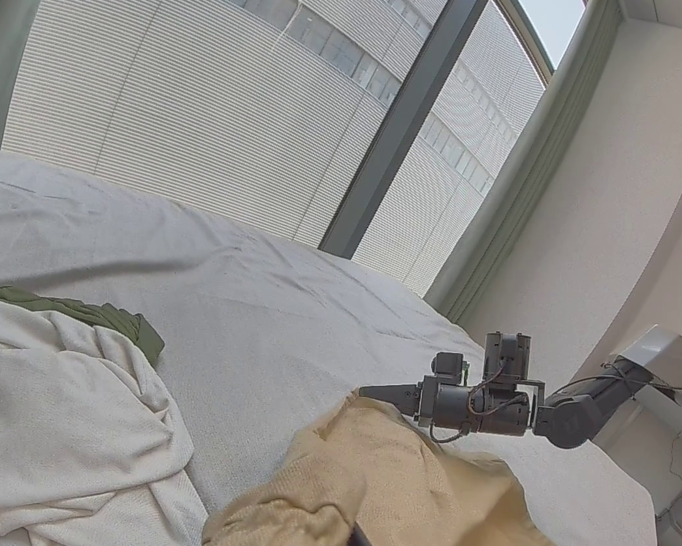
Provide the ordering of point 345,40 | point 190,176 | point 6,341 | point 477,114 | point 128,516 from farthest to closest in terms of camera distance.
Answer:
1. point 477,114
2. point 345,40
3. point 190,176
4. point 6,341
5. point 128,516

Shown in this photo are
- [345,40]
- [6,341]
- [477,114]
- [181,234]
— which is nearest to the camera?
[6,341]

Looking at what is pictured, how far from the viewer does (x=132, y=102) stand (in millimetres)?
922

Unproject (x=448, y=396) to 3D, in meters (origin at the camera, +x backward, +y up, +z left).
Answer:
(-0.380, -0.144, -0.131)

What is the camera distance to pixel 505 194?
1824mm

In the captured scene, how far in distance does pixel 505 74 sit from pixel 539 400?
1948mm

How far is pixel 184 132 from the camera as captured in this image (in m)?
1.060

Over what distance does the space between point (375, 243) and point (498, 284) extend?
0.964 meters

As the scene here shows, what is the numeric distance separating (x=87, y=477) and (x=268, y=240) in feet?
3.176

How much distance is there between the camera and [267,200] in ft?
4.422

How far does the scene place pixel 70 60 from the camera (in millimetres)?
752

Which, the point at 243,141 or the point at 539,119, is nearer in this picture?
the point at 243,141

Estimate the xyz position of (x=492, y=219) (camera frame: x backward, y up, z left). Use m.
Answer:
(-1.845, 0.315, -0.847)

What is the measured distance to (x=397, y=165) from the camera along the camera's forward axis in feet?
4.830

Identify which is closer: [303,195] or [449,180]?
[303,195]

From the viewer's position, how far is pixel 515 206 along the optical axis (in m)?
1.928

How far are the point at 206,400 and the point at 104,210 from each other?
55.8 cm

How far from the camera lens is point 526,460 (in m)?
0.501

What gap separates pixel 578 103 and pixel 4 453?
2714 mm

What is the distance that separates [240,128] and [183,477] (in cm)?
121.8

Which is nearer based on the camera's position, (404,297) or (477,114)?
(404,297)

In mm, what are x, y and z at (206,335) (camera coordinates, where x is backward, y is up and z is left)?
(-386, -73, 164)

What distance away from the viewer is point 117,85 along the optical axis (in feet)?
2.862
